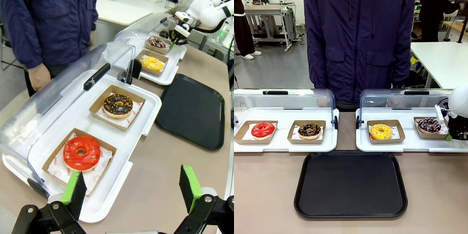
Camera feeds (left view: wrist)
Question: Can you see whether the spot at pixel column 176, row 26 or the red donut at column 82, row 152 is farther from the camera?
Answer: spot at pixel column 176, row 26

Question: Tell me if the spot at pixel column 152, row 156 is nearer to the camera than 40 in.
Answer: yes

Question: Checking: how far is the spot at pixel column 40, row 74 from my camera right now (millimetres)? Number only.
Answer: 640

